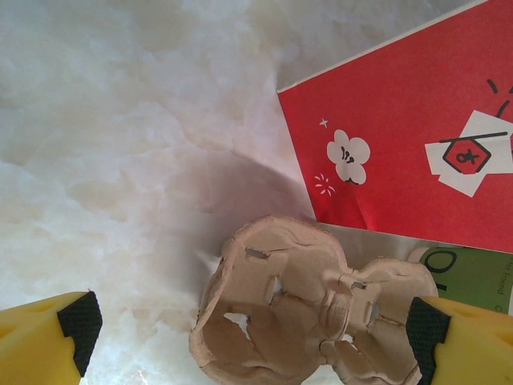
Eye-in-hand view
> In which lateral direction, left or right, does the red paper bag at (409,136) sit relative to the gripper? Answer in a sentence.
Pretty sure it's right.
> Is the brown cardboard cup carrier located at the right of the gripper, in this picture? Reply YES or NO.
YES.
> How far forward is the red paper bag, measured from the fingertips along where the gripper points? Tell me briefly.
Approx. 87 millimetres.
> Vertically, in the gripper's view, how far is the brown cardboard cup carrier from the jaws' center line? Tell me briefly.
About 101 millimetres down.
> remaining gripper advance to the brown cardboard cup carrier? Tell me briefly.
Close to 95 millimetres.
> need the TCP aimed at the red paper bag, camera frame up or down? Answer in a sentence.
Head up to aim at the red paper bag.
